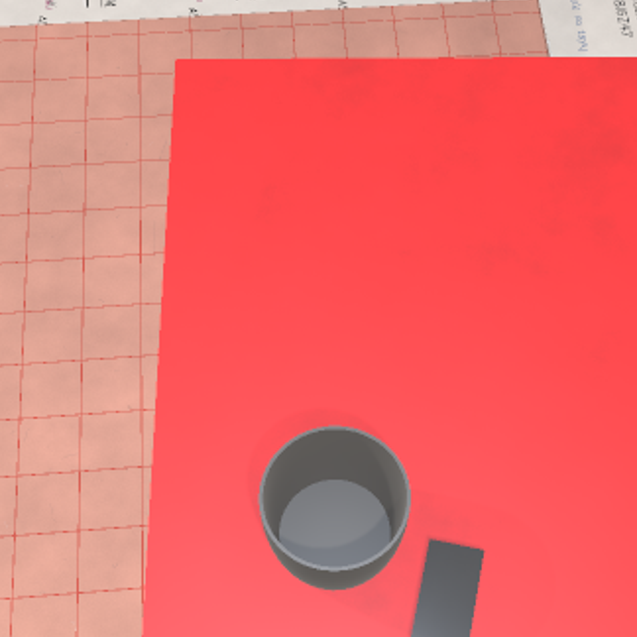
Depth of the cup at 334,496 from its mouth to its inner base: 2.3 inches
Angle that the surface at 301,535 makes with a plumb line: 90°
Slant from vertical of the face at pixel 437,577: 90°
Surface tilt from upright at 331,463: 10°
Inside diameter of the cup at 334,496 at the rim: 3.0 inches
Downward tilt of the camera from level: 63°
